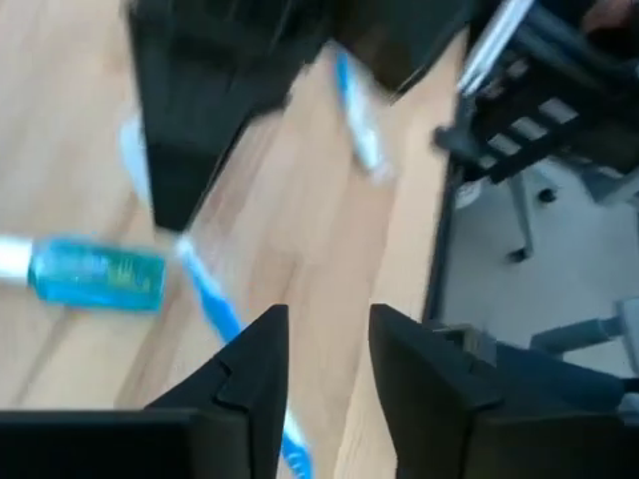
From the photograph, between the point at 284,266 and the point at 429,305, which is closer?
the point at 284,266

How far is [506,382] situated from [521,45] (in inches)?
22.98

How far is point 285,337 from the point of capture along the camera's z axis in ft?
0.29

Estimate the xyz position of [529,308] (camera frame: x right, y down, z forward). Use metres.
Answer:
(0.775, 0.255, 1.656)

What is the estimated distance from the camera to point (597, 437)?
0.125 ft

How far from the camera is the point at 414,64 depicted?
0.549 feet

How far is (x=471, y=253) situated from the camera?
1615 mm

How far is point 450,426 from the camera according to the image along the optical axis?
6.4cm

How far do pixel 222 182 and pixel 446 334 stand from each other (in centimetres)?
18.9

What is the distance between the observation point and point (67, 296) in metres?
0.22

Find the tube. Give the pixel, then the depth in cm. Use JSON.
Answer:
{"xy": [362, 128], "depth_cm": 37.4}

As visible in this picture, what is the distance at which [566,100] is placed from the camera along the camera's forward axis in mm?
579

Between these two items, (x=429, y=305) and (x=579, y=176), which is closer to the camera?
(x=429, y=305)

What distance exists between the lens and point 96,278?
8.81 inches

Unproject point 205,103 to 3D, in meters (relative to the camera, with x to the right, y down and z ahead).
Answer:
(-0.039, -0.047, 0.145)

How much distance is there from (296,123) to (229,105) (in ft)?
0.70

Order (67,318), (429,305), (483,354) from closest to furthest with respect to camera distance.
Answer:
1. (67,318)
2. (483,354)
3. (429,305)

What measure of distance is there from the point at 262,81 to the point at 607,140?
125.6cm
